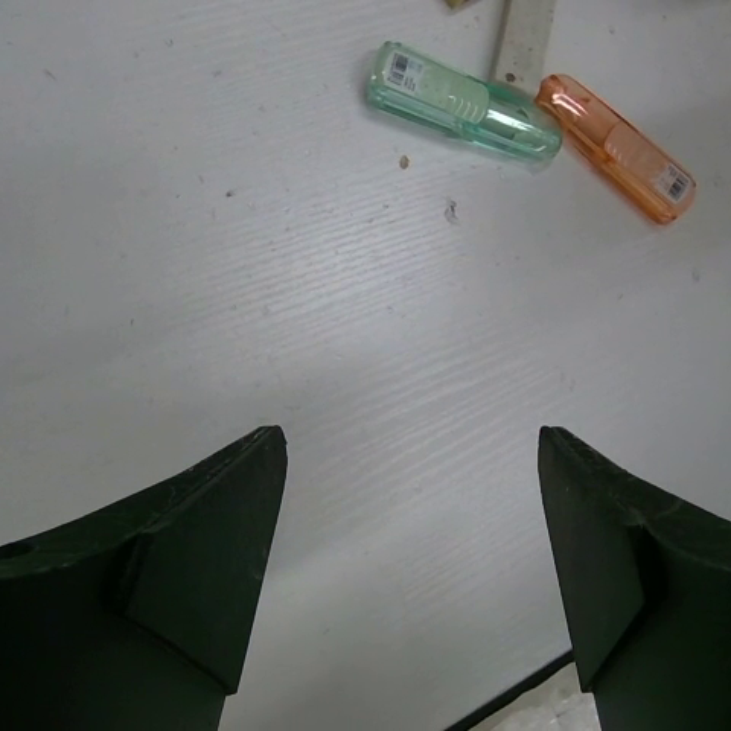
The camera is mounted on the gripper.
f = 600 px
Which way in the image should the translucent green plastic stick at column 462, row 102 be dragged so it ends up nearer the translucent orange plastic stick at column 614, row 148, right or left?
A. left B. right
B
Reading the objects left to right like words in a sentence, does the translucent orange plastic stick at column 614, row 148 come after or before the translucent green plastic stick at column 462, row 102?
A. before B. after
B
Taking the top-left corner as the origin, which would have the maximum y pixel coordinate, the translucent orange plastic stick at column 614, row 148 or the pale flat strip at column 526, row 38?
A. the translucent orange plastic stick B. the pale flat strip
A
